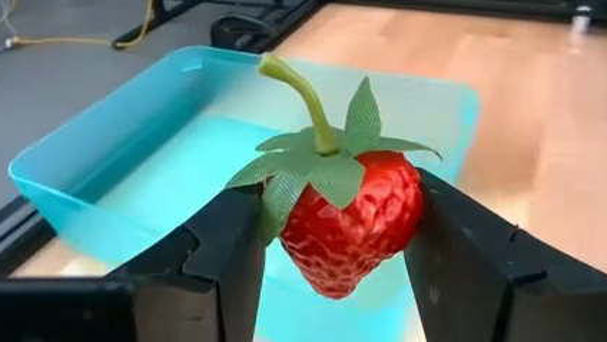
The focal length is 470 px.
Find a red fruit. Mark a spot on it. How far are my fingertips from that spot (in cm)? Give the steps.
Where the fingertips would meet: pixel (336, 193), depth ~ 11.0 cm
Red fruit: pixel (338, 241), depth ~ 8.4 cm
Ahead = object depth - fingertip depth = 8.4 - 11.0 = -2.6 cm
Right of the fingertips ~ -0.2 cm
Down from the fingertips ~ 0.4 cm
Total distance = sqrt(ahead**2 + right**2 + down**2) = sqrt((-2.6)**2 + (-0.2)**2 + 0.4**2) = 2.6 cm
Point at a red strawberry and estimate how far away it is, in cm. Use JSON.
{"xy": [341, 199], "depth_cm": 8.4}
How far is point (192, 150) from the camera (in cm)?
39.0
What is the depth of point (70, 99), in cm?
230.0
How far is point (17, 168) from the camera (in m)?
0.286
